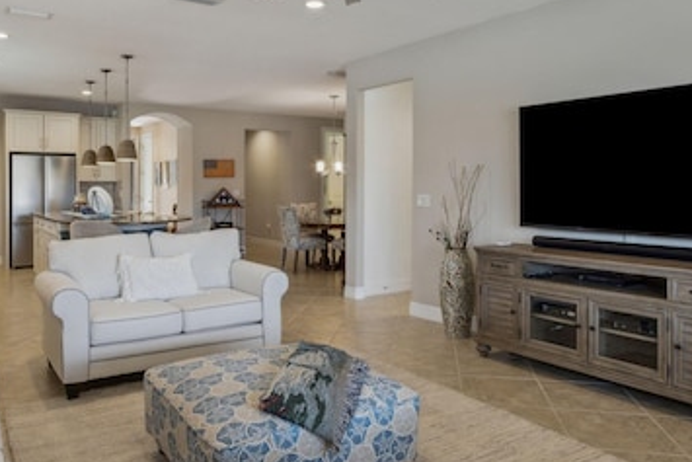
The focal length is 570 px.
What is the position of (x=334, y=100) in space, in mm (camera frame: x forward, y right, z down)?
(9377, -223, -2170)

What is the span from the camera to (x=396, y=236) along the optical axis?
681cm

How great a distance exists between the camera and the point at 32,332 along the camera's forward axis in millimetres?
4810

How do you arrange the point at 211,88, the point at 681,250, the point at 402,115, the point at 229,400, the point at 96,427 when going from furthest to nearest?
the point at 211,88
the point at 402,115
the point at 681,250
the point at 96,427
the point at 229,400

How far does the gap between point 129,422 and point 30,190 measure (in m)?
6.51

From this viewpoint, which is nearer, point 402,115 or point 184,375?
point 184,375

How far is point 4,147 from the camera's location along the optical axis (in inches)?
319

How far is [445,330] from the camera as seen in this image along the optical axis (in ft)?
16.5

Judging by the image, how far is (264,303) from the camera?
400 centimetres

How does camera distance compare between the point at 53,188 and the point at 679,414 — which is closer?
the point at 679,414

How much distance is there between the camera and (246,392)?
2.39m

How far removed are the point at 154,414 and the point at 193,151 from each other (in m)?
7.85

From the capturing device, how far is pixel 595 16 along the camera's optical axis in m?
4.11

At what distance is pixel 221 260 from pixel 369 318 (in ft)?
5.78

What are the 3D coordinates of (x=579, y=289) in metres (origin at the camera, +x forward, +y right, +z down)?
(3.80, 1.48, 0.37)

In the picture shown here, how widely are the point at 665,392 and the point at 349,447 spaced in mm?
2117

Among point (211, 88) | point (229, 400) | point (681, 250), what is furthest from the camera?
point (211, 88)

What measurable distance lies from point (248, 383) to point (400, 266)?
180 inches

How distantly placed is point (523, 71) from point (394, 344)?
2419mm

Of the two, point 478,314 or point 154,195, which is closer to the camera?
point 478,314

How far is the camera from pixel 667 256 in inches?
140

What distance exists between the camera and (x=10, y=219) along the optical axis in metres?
8.10

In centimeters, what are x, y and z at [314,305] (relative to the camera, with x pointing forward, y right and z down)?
(611, -35, 78)
